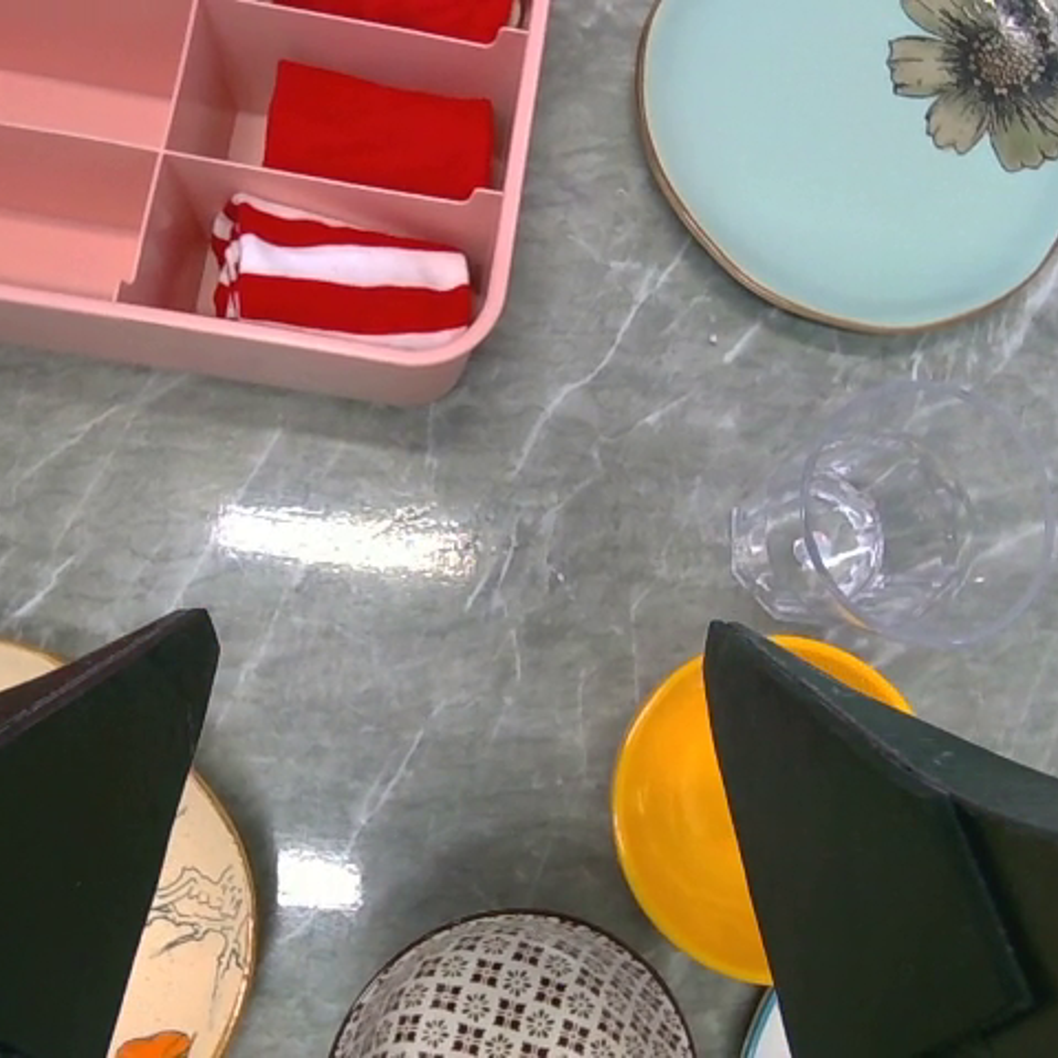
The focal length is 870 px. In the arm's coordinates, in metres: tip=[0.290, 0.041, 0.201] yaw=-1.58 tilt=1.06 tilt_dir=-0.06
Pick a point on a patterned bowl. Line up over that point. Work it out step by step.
Patterned bowl: at (505, 981)
Where the gripper would land: (432, 665)
Error right in the image ≈ 0.024 m
Error up in the image ≈ -0.096 m
Image right, in the arm's axes = (cos(yaw), sin(yaw)) = (cos(-1.58), sin(-1.58)) = (-0.009, -1.000)
Image up, in the arm's axes = (-sin(yaw), cos(yaw)) = (1.000, -0.009)
Move = error right × image right + error up × image up = 0.024 × (-0.009, -1.000) + (-0.096) × (1.000, -0.009) = (-0.096, -0.023) m
Target = tip + move = (0.290, 0.041) + (-0.096, -0.023) = (0.194, 0.018) m
Distance to move = √((-0.096)² + (-0.023)²) = 0.099 m
Already lined up (within 0.02 m)? 0.099 ≥ 0.02, so no
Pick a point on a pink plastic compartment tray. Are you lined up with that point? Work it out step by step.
Pink plastic compartment tray: at (12, 166)
Where the gripper would land: (432, 665)
Error right in the image ≈ -0.156 m
Error up in the image ≈ 0.171 m
Image right, in the arm's axes = (cos(yaw), sin(yaw)) = (cos(-1.58), sin(-1.58)) = (-0.009, -1.000)
Image up, in the arm's axes = (-sin(yaw), cos(yaw)) = (1.000, -0.009)
Move = error right × image right + error up × image up = -0.156 × (-0.009, -1.000) + 0.171 × (1.000, -0.009) = (0.172, 0.154) m
Target = tip + move = (0.290, 0.041) + (0.172, 0.154) = (0.462, 0.195) m
Distance to move = √(0.172² + 0.154²) = 0.231 m
Lined up (within 0.02 m)? 0.231 ≥ 0.02, so no
